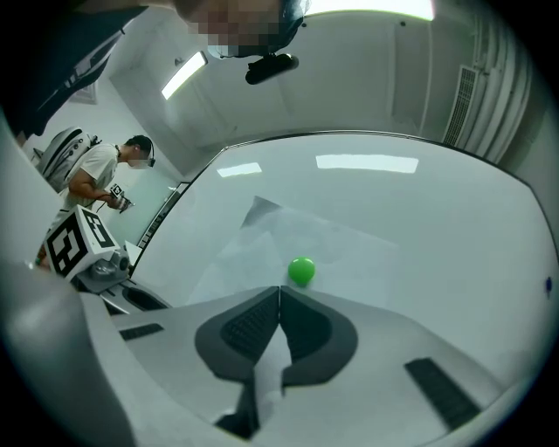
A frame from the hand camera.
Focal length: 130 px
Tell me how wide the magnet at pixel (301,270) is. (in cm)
3.0 cm

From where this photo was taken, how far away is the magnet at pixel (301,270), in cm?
13.9 cm

